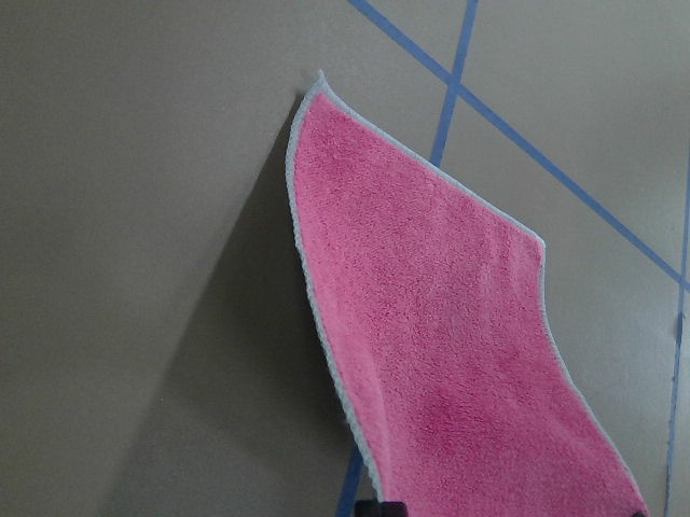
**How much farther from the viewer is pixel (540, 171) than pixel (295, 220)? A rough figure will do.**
6 inches

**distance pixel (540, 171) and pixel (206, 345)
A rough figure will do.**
12 inches

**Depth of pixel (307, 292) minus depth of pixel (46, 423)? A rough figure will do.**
3 inches

